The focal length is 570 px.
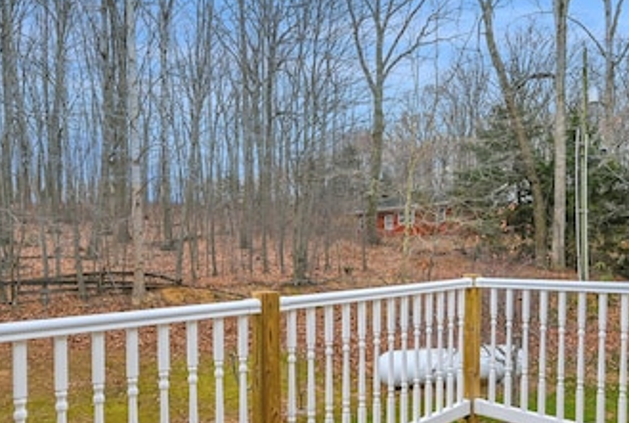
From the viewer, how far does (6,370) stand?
24.2 feet

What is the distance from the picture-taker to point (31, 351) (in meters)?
8.14

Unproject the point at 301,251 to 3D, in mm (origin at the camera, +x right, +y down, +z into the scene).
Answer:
(-243, 827, 11579)

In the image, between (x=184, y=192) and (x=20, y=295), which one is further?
(x=184, y=192)

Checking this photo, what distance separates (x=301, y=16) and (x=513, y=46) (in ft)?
17.7

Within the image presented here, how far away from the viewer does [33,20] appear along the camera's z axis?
1149cm

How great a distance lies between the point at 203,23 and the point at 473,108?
272 inches

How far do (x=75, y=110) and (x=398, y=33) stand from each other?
747cm

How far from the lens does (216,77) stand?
13.3 m

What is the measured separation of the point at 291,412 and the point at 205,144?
36.9 ft

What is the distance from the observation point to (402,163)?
12408 millimetres

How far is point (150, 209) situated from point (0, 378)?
20.8ft

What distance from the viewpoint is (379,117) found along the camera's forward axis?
1430 centimetres

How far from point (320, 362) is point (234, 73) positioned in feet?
25.0

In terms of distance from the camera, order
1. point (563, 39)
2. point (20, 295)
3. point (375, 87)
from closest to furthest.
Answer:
point (20, 295), point (563, 39), point (375, 87)

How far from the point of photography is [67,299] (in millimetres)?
10224

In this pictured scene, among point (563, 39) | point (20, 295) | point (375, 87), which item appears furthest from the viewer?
point (375, 87)

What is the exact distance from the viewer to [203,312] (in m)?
2.24

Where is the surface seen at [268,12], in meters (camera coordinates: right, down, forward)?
(-0.94, -4.23, 12.73)

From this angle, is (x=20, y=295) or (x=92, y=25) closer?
(x=20, y=295)

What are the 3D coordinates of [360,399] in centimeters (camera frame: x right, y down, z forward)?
(24, 97, 288)

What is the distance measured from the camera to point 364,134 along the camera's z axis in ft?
48.0

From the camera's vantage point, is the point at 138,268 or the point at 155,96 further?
the point at 155,96
